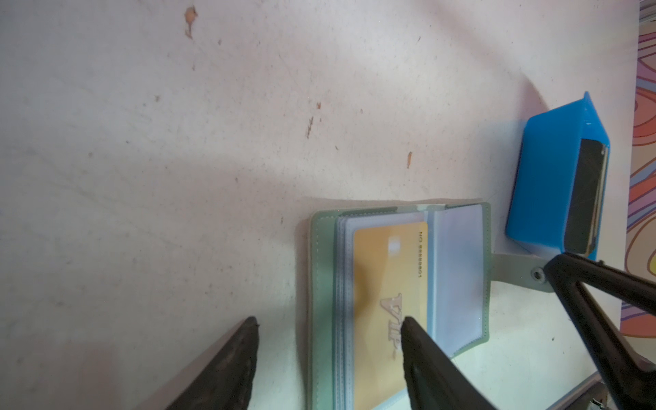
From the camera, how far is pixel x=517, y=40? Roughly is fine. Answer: 209 millimetres from the camera.
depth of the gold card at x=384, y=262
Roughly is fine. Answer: It's 117 millimetres away.
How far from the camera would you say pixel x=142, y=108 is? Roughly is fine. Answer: That's 77 millimetres.
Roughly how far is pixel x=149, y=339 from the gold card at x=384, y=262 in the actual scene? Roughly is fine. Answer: Close to 100 millimetres.
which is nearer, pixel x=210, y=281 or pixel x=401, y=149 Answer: Pixel x=210, y=281 is nearer.
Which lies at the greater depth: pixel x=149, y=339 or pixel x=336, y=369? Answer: pixel x=336, y=369
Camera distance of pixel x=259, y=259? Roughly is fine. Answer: About 98 millimetres.
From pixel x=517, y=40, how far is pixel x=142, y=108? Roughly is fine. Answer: Around 289 millimetres.
